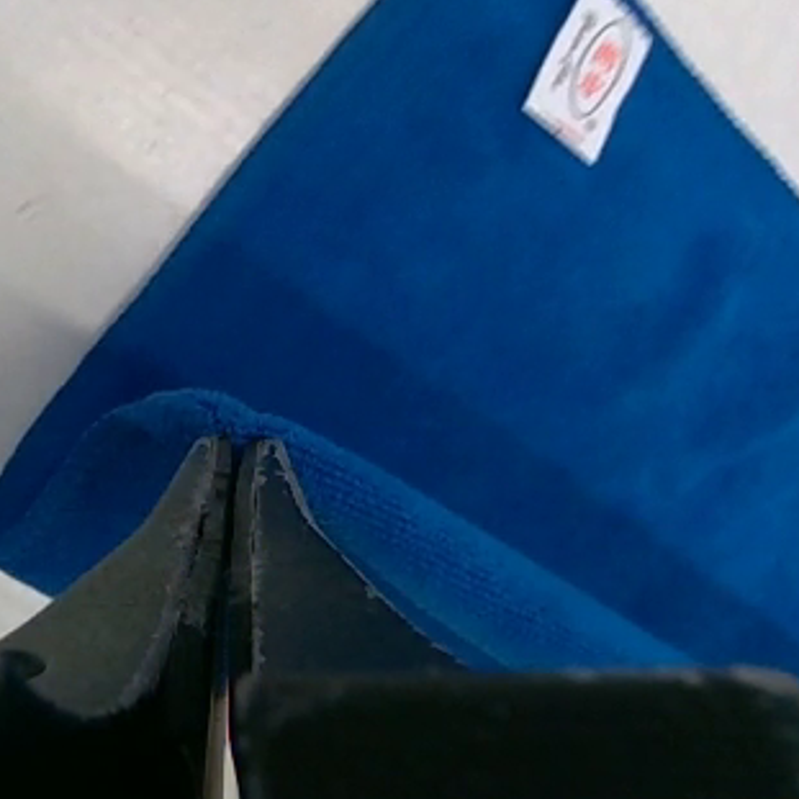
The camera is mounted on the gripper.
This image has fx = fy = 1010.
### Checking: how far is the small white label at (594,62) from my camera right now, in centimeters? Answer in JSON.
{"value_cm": 24.2}

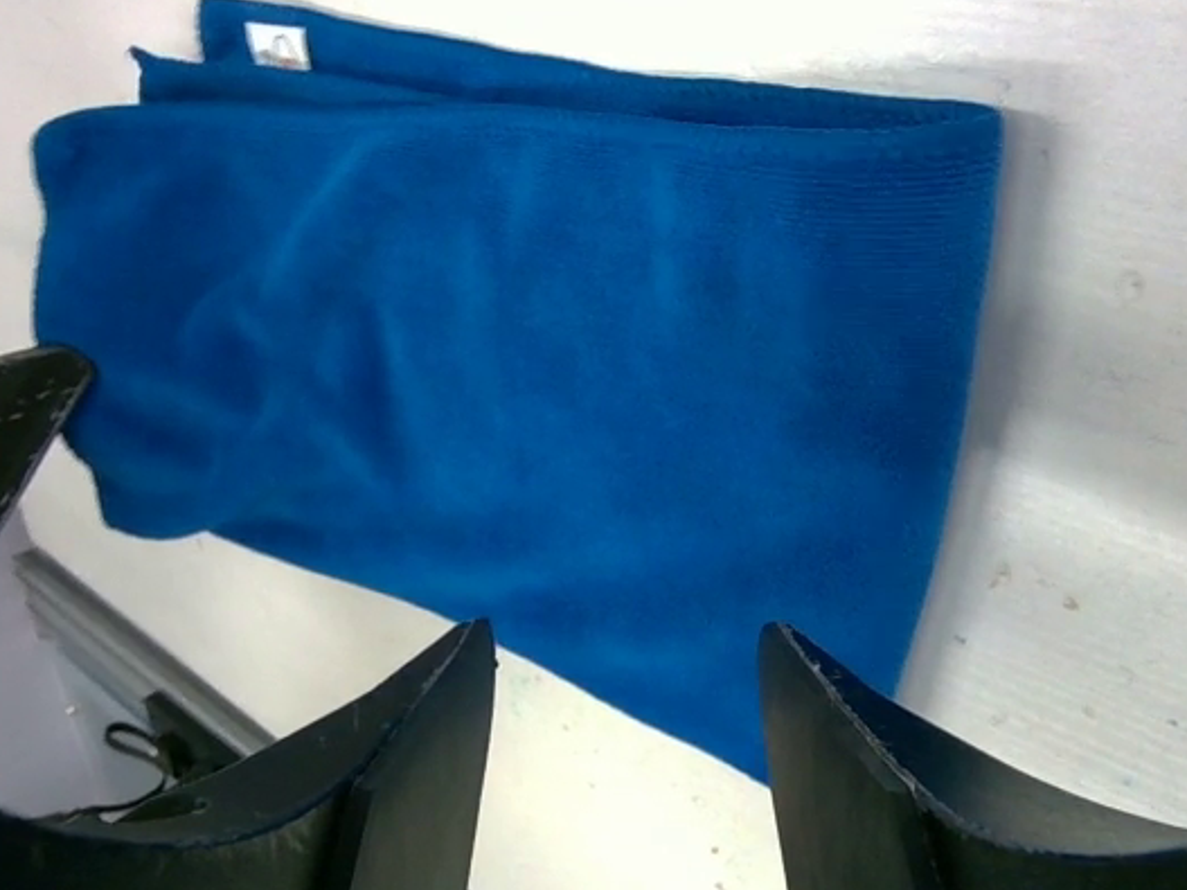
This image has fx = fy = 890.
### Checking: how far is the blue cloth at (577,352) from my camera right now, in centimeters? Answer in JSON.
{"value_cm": 22.4}

